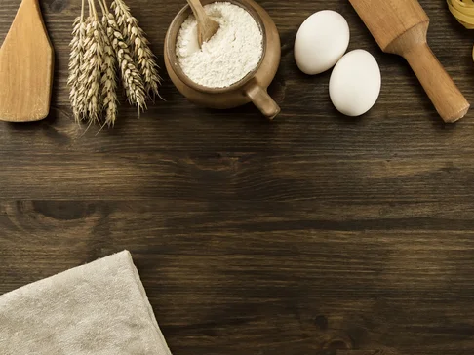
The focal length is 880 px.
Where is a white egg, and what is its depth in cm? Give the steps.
Pixel: (355, 83)
Edges: (348, 115), (363, 50)
Size in the image = √((363 - 348)² + (115 - 50)²) = 67 px
Real size ≈ 5.7 cm
Depth = focal length · real size / size in the image = 880 · 5.7 / 67 = 74.9 cm
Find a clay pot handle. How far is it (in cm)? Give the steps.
Pixel: (261, 99)
Edges: (248, 83), (275, 115)
Size in the image = √((275 - 248)² + (115 - 83)²) = 42 px
Real size ≈ 3.5 cm
Depth = focal length · real size / size in the image = 880 · 3.5 / 42 = 73.3 cm
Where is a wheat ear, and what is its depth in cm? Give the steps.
Pixel: (76, 66)
Edges: (75, 121), (82, 11)
Size in the image = √((82 - 75)² + (121 - 11)²) = 110 px
Real size ≈ 9.6 cm
Depth = focal length · real size / size in the image = 880 · 9.6 / 110 = 76.8 cm
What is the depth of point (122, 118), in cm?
78.0
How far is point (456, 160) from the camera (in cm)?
77.5
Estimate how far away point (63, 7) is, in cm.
79.2
